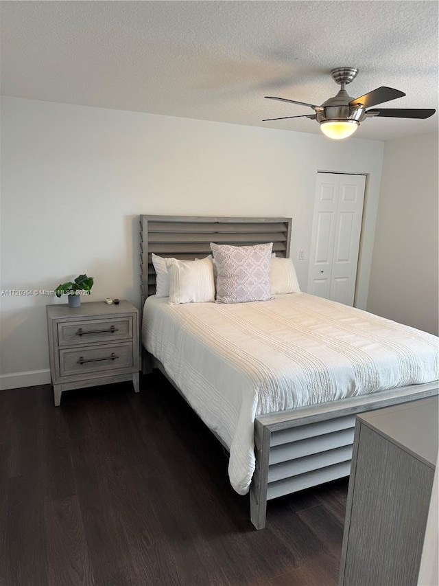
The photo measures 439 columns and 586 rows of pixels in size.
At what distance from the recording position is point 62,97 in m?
3.12

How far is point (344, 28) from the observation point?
5.94ft

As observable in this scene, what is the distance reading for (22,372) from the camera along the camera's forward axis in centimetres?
351

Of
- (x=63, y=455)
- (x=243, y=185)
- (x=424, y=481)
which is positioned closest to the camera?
(x=424, y=481)

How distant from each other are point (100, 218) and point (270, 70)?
6.27ft

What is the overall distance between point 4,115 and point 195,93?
149 centimetres

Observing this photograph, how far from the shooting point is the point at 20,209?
10.8ft

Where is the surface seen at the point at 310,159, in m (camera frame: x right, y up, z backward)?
(0.98, 1.43, -4.40)

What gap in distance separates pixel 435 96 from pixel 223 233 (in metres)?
2.06

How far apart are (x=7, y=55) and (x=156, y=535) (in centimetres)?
264

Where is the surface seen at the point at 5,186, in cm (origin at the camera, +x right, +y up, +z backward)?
(-168, 83, -321)

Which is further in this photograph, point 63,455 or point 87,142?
point 87,142

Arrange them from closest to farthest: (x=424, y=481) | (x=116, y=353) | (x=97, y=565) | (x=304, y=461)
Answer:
(x=424, y=481), (x=97, y=565), (x=304, y=461), (x=116, y=353)

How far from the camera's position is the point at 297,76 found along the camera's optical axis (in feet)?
8.07

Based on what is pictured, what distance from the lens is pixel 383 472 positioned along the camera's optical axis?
123 centimetres

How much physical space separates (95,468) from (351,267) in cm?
375

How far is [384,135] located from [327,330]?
268cm

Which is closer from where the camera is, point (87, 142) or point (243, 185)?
point (87, 142)

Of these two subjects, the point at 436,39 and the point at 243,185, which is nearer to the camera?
the point at 436,39

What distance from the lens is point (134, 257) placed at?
3.77 metres

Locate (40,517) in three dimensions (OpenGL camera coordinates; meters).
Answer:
(-0.91, -1.14, -2.07)

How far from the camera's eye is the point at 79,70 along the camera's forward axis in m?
2.47

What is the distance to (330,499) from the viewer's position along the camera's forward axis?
2.28 metres
